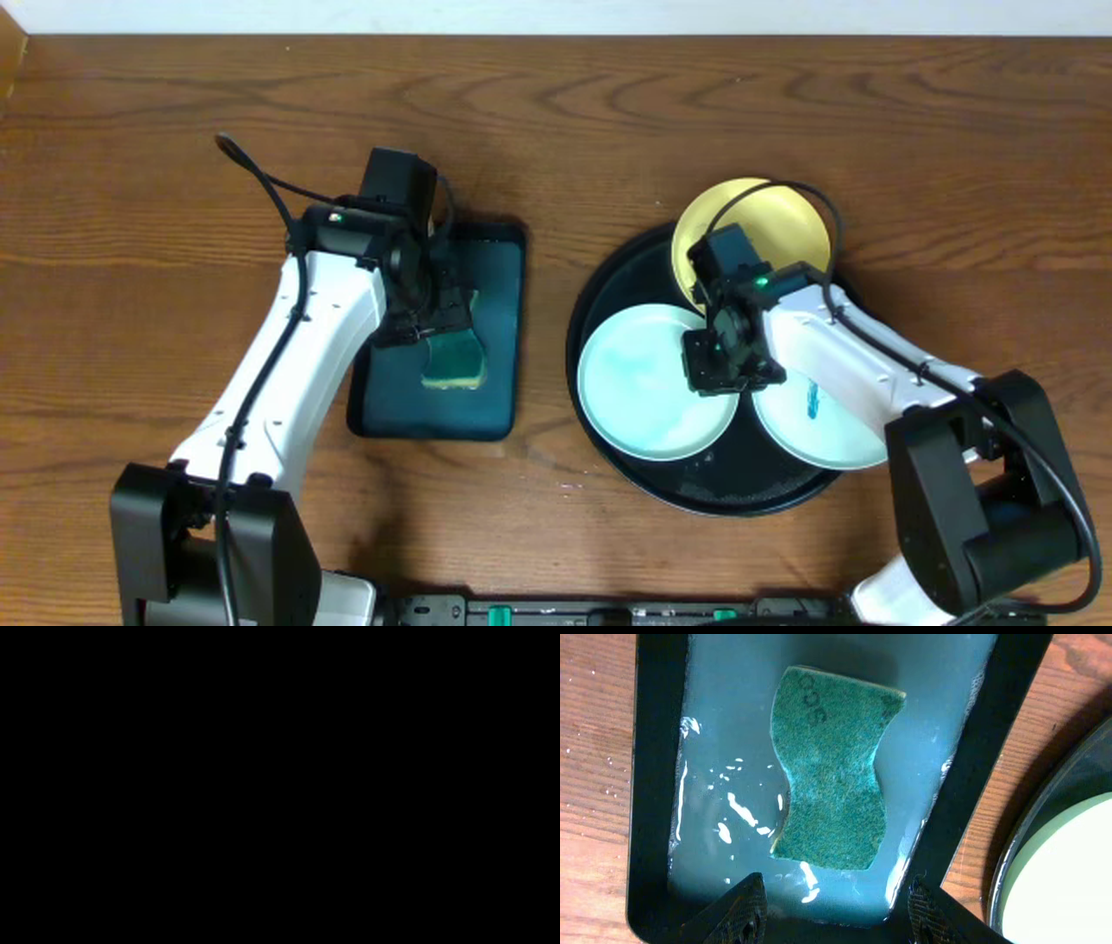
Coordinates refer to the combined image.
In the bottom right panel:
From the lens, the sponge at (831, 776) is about 17 centimeters away.
